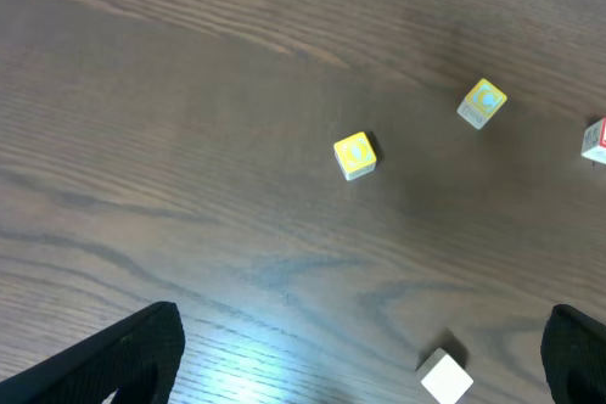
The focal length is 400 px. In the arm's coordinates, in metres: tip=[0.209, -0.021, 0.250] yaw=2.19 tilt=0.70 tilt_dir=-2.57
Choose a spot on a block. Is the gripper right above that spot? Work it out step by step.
Block: at (484, 100)
Spot straight below the gripper: (345, 295)
Error right in the image ≈ 0.124 m
Error up in the image ≈ 0.173 m
Image right, in the arm's axes = (cos(yaw), sin(yaw)) = (cos(2.19), sin(2.19)) = (-0.580, 0.814)
Image up, in the arm's axes = (-sin(yaw), cos(yaw)) = (-0.814, -0.580)
Move = error right × image right + error up × image up = 0.124 × (-0.580, 0.814) + 0.173 × (-0.814, -0.580) = (-0.213, 0.001) m
Goal = tip + move = (0.209, -0.021) + (-0.213, 0.001) = (-0.004, -0.020) m
Length of the move = √((-0.213)² + 0.001²) = 0.213 m
Lined up (within 0.02 m)? 0.213 ≥ 0.02, so no
